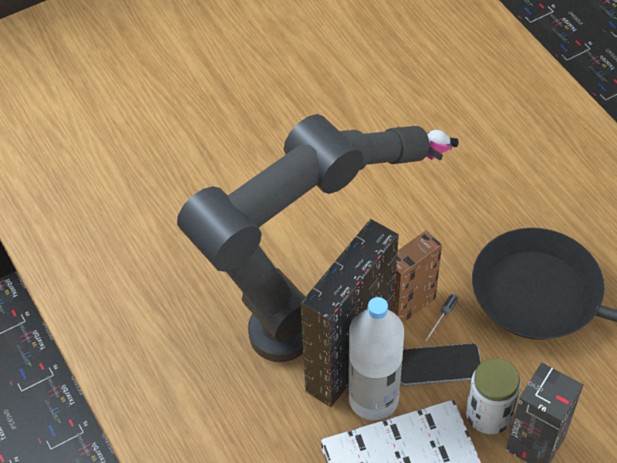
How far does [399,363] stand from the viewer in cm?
199.8

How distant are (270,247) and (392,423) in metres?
0.447

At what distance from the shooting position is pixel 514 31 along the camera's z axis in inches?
103.88

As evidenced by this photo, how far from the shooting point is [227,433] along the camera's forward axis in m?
2.112

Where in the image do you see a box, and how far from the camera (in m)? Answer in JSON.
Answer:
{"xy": [416, 275], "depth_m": 2.124}

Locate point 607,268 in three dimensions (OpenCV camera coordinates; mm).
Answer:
(561, 70, 2286)

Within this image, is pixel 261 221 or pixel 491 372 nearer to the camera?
pixel 261 221

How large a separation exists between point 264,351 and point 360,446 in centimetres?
25.1

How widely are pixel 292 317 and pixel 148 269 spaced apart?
0.360 meters

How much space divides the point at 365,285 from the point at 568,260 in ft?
1.690

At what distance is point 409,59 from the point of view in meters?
2.600

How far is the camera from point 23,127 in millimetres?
2516

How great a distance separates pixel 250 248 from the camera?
184.0 centimetres

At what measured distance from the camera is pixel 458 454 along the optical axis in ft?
6.693

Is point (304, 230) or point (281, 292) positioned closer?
point (281, 292)

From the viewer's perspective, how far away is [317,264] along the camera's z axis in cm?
230.7

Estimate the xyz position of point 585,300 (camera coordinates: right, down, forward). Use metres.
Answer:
(0.510, 0.127, 2.242)

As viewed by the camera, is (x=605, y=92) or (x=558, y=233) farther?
(x=605, y=92)

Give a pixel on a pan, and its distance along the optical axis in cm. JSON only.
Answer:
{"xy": [539, 284], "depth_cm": 226.5}
